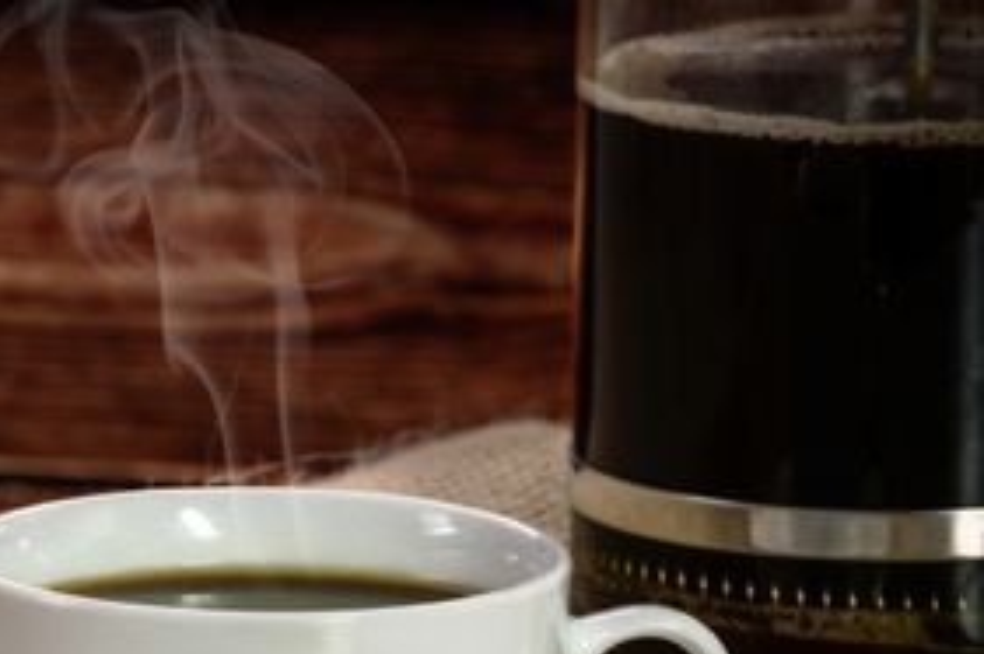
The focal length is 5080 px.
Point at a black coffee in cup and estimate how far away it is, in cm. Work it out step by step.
Position in the image: (264, 589)
Edges: (54, 585), (470, 592)
Size in the image = √((470 − 54)² + (592 − 585)²) = 416 px
Physical size ≈ 6.1 cm
Distance = focal length × physical size / size in the image = 5080 × 6.1 / 416 = 74.5 cm
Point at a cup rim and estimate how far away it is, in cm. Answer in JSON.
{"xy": [106, 606], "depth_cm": 68.2}
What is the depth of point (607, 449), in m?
0.85
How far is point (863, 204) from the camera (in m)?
0.81
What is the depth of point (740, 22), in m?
0.84
